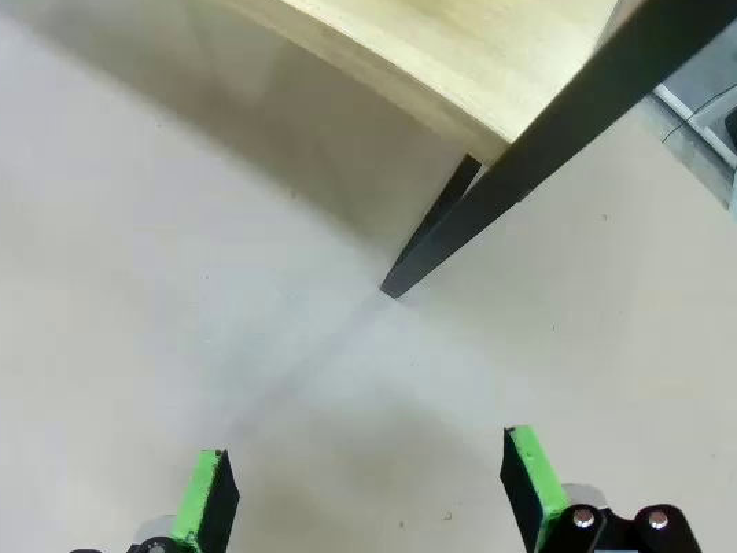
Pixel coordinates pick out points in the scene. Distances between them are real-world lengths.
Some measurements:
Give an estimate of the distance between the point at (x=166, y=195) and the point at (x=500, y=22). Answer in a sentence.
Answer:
The 3D distance between the point at (x=166, y=195) and the point at (x=500, y=22) comes to 0.204 m.
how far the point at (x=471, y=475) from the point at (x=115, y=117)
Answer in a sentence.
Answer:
The point at (x=471, y=475) and the point at (x=115, y=117) are 0.292 m apart.
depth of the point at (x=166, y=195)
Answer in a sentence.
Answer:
As far as I can tell, the point at (x=166, y=195) is 0.255 m from the camera.
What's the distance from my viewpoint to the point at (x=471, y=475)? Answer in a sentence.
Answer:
In this image, the depth of the point at (x=471, y=475) is roughly 0.250 m.
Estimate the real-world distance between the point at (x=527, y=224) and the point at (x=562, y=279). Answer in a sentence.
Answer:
As the crow flies, the point at (x=527, y=224) to the point at (x=562, y=279) is 0.039 m.
